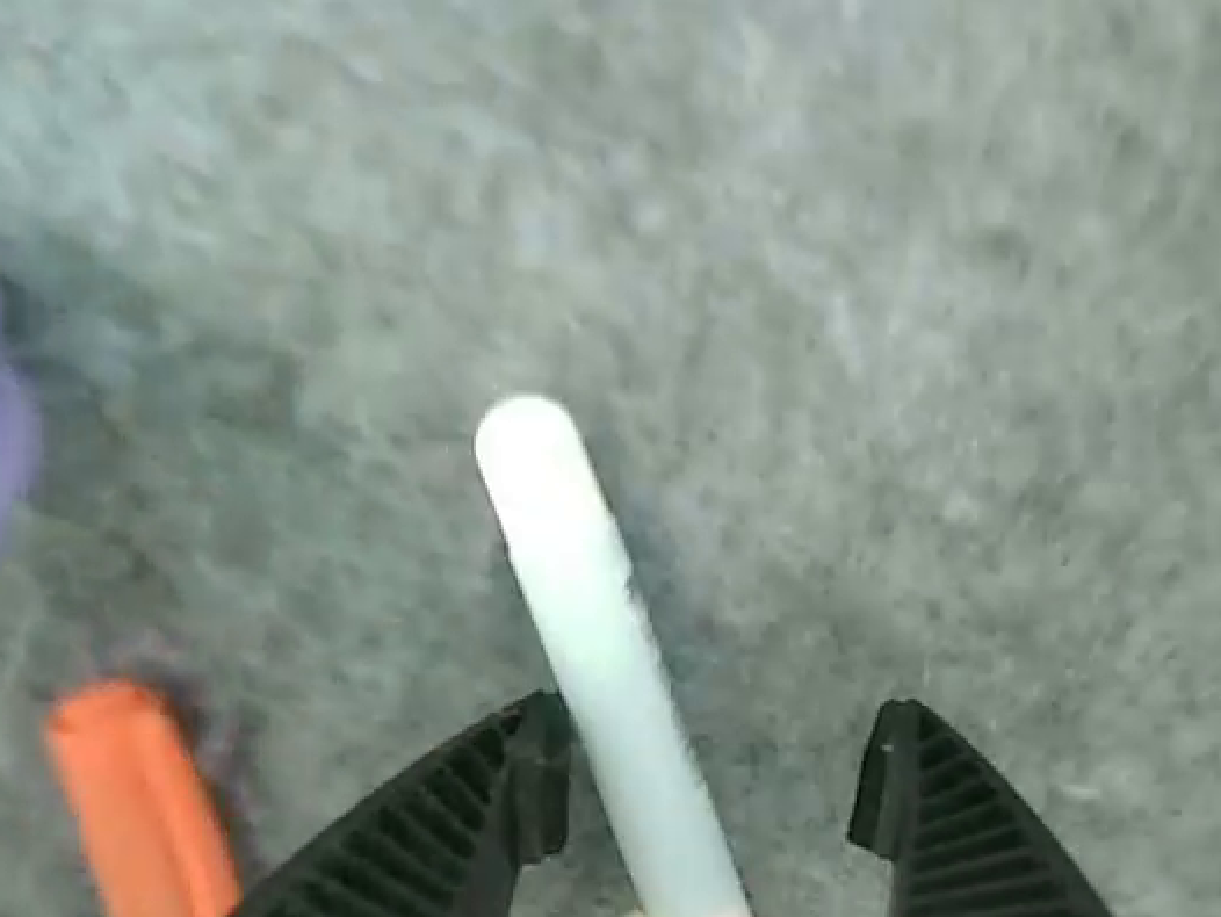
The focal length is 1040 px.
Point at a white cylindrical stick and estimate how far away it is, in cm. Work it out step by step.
Location: (558, 528)
Edges: (594, 780), (688, 747)
Size in pixels = √((688 - 594)² + (780 - 747)²) = 100 px
Real size ≈ 1.1 cm
Depth = focal length · real size / size in pixels = 1040 · 1.1 / 100 = 11.4 cm
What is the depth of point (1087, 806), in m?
0.131
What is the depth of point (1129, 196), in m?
0.113
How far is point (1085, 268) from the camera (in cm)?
11.4
